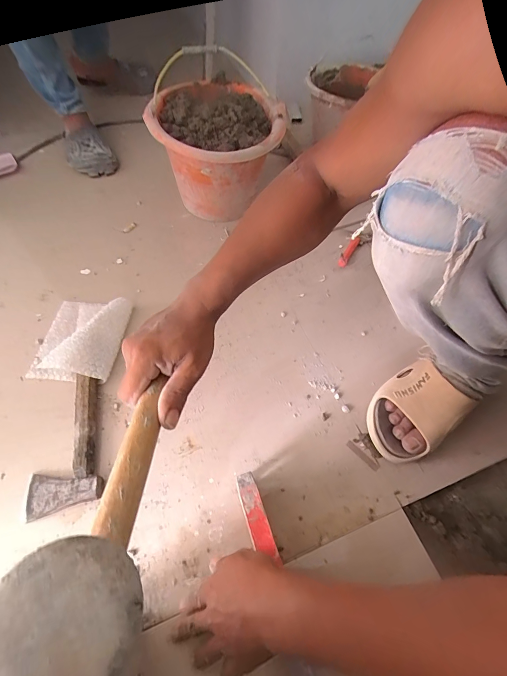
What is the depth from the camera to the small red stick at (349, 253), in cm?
72.3
